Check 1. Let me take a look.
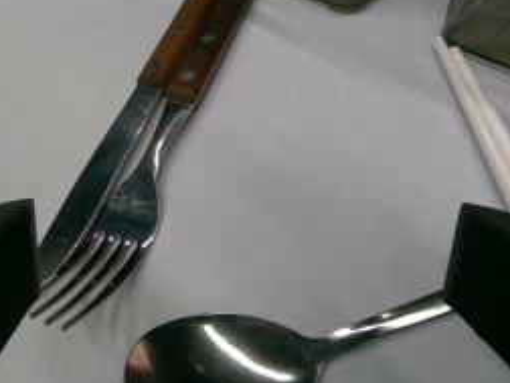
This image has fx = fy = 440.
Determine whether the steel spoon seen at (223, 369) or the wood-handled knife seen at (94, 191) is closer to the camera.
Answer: steel spoon
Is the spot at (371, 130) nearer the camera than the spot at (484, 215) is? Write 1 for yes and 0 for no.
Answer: 0
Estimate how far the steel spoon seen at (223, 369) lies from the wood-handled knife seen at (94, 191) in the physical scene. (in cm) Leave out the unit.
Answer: 8.2
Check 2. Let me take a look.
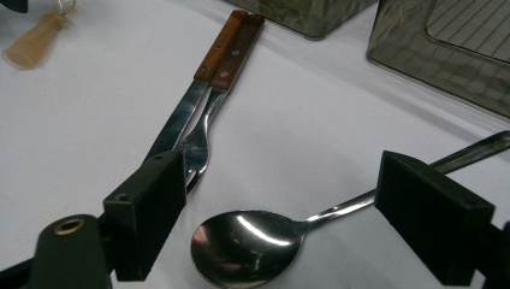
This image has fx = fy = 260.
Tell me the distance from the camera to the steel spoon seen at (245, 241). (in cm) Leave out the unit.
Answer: 11.2
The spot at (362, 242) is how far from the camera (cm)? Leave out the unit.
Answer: 11.9
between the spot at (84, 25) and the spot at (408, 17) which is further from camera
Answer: spot at (84, 25)
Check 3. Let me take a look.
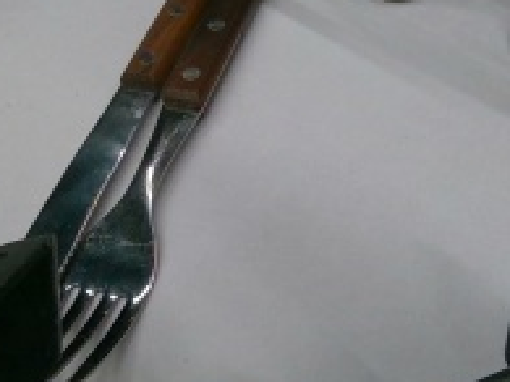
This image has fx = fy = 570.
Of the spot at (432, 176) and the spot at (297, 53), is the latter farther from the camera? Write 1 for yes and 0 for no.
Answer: 1
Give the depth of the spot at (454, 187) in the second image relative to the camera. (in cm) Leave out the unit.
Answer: 6.8
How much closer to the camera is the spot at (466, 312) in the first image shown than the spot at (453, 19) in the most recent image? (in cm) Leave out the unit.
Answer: 12.0
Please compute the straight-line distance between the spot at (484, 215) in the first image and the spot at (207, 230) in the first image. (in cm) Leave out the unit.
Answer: 8.6
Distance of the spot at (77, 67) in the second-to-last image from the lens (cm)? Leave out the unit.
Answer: 22.9
